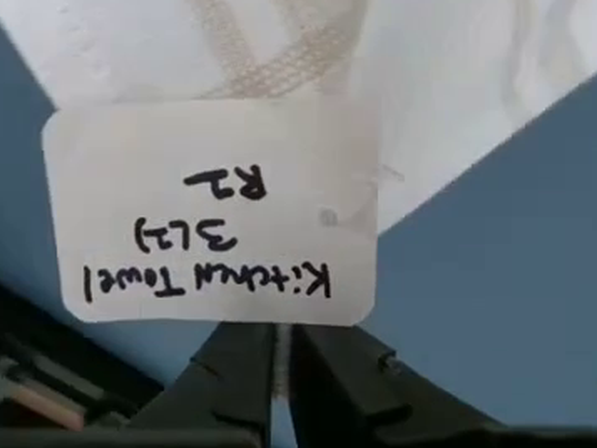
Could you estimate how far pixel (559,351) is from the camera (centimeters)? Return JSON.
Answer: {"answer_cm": 27.3}
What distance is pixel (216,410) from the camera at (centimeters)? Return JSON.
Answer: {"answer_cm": 6.0}
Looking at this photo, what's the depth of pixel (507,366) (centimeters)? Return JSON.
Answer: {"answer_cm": 27.4}
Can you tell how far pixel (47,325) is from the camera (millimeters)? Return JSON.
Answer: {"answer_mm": 196}
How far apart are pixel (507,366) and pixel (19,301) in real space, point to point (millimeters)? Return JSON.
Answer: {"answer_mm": 223}
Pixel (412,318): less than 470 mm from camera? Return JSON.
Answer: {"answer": true}
